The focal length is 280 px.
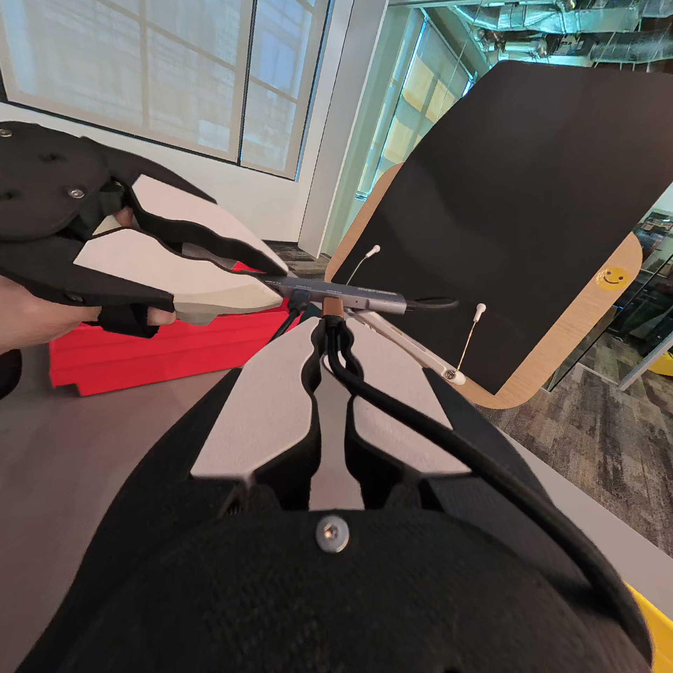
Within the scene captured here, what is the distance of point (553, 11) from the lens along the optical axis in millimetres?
2405

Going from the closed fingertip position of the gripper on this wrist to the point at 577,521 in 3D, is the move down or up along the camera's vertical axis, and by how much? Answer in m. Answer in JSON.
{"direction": "down", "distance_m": 0.262}

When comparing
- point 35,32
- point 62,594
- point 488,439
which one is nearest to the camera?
point 488,439

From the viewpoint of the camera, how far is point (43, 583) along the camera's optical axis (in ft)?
0.657

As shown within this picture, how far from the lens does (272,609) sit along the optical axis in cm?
4.2

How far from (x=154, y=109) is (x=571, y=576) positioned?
3.161 m

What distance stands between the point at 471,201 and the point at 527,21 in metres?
3.867

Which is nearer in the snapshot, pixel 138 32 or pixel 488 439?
pixel 488 439

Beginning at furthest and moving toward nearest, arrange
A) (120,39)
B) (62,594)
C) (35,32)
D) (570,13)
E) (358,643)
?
(570,13) > (120,39) > (35,32) > (62,594) > (358,643)

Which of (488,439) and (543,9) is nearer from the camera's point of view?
(488,439)

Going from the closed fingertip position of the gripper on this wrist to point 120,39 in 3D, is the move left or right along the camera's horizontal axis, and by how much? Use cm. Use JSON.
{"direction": "left", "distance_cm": 145.7}

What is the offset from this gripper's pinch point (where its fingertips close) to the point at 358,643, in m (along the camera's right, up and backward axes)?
(0.005, -0.049, 0.106)

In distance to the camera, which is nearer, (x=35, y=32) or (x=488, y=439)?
(x=488, y=439)

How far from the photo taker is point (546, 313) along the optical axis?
1.016 feet

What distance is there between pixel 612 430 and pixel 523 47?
12.872 feet

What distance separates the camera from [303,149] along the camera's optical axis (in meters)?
3.122

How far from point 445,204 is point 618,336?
6535mm

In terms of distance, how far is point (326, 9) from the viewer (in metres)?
2.612

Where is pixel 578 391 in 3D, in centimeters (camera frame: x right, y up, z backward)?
(220.7, -50.0, -257.5)

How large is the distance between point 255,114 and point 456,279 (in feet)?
10.573

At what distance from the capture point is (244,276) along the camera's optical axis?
0.498 ft

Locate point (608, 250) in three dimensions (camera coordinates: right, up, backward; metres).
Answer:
(0.280, 0.088, -0.290)

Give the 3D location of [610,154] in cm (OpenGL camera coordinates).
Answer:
(31.0, 20.5, -31.9)

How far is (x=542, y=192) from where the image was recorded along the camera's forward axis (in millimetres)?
338

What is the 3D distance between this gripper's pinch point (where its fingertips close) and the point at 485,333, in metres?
0.262

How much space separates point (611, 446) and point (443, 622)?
277.0 cm

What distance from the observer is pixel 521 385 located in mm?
314
